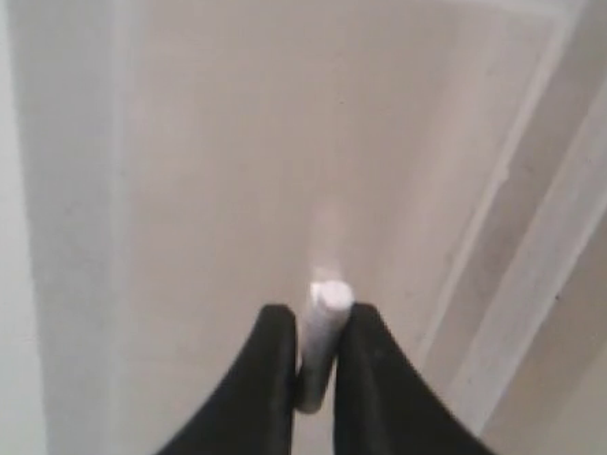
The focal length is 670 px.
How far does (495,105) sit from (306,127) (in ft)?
0.14

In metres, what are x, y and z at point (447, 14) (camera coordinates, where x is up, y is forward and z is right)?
(0.043, 0.131, 0.029)

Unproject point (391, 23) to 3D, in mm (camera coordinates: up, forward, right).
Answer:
(41, 133, 18)

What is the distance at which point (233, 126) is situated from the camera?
0.486ft

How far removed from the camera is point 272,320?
0.359ft

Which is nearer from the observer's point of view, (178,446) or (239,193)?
(178,446)

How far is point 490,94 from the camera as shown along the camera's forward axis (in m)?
0.14

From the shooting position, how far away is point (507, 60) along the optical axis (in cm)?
13.7

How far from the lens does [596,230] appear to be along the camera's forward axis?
16.5 centimetres

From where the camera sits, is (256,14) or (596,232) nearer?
(256,14)

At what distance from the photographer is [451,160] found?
153 millimetres

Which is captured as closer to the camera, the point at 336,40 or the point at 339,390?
the point at 339,390

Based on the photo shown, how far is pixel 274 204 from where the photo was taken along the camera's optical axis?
0.528ft

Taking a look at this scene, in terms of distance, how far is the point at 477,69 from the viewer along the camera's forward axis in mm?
139

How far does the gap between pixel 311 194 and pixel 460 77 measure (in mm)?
44

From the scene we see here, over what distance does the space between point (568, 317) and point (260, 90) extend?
4.15 inches

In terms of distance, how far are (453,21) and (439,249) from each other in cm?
6.0

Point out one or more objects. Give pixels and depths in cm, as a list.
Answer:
- small white tab handle (326, 327): 10.6 cm
